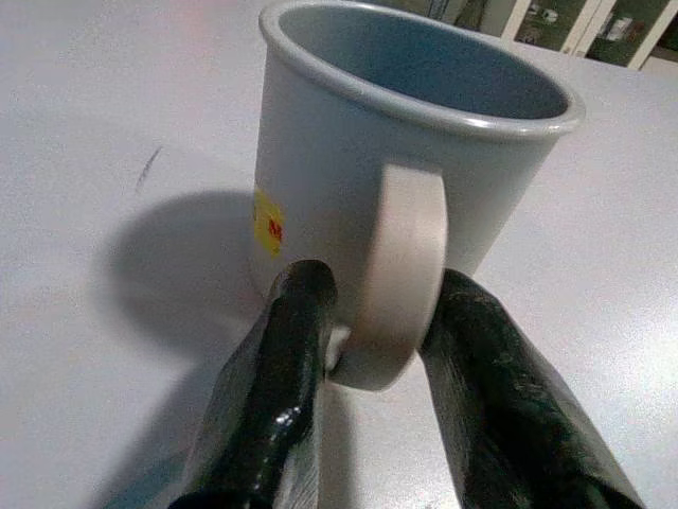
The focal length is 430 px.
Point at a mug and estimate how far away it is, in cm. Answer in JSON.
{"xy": [408, 133], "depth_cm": 8.8}
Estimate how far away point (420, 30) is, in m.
0.146
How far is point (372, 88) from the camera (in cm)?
8.8
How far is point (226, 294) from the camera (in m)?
0.139
